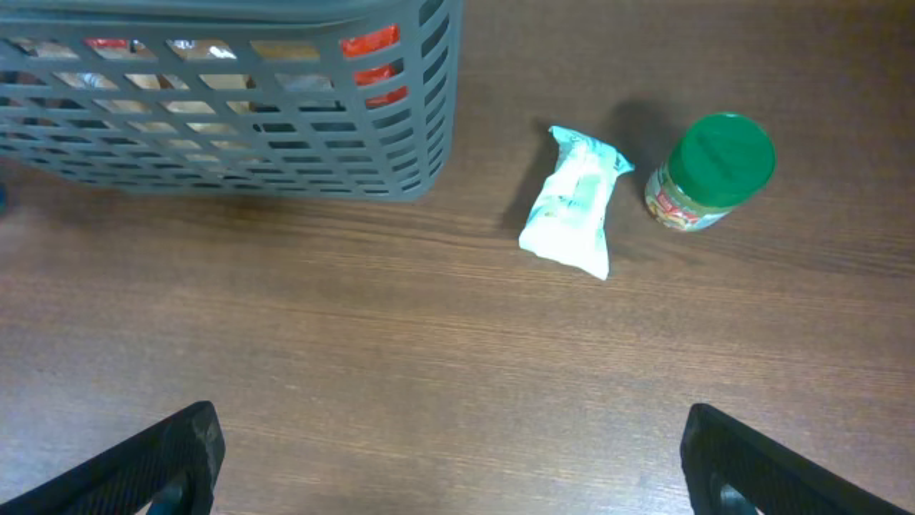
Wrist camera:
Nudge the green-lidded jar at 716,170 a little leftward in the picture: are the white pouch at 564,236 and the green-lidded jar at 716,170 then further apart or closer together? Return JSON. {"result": "closer together"}
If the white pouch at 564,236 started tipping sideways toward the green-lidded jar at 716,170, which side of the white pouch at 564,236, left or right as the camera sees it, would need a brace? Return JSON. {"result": "right"}
